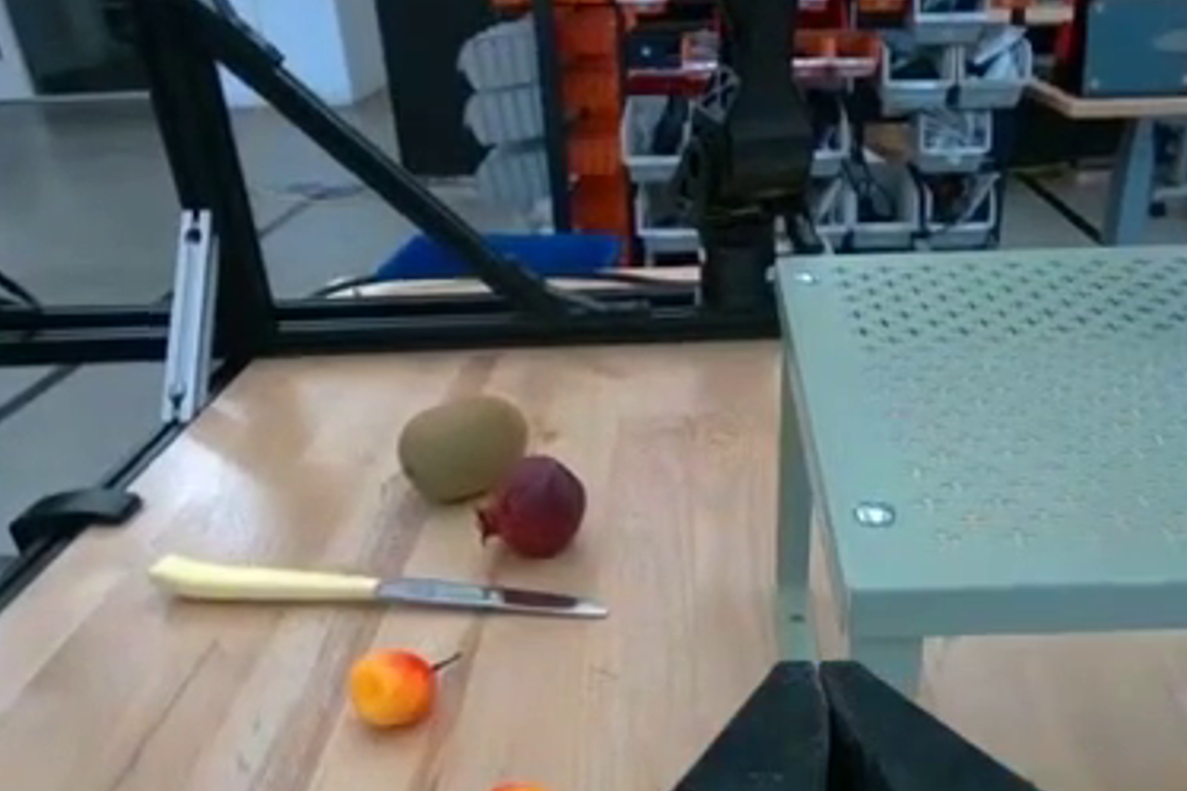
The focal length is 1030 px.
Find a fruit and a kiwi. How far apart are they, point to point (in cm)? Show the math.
Fruit: pixel (534, 509), depth ~ 48.7 cm
Kiwi: pixel (464, 439), depth ~ 53.8 cm
Gap across the image ~ 5.9 cm
Depth gap = 53.8 - 48.7 = 5.1 cm
Straight-line distance = sqrt(gap across the image**2 + depth gap**2) = sqrt(5.9**2 + 5.1**2) = 7.8 cm
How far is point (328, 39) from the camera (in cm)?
468.1
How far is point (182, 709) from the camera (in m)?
0.412
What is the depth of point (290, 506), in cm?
55.8
